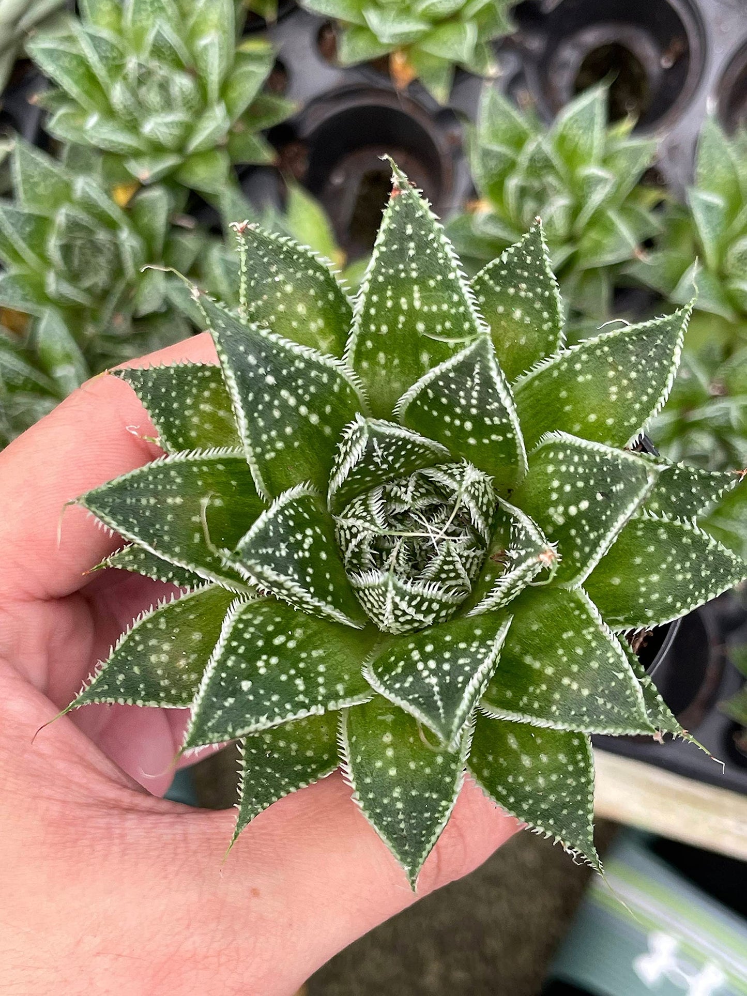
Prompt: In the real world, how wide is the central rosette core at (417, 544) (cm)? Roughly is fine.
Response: approx. 2 centimeters

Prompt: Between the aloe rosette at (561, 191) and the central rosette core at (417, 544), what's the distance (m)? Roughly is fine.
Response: approx. 0.10 meters

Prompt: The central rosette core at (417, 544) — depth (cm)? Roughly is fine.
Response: approx. 16 centimeters

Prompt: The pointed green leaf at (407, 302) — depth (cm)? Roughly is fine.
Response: approx. 15 centimeters

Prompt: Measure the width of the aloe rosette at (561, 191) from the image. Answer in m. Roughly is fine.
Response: approx. 0.06 meters

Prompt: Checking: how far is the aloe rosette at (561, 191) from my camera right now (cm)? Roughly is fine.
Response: approx. 23 centimeters

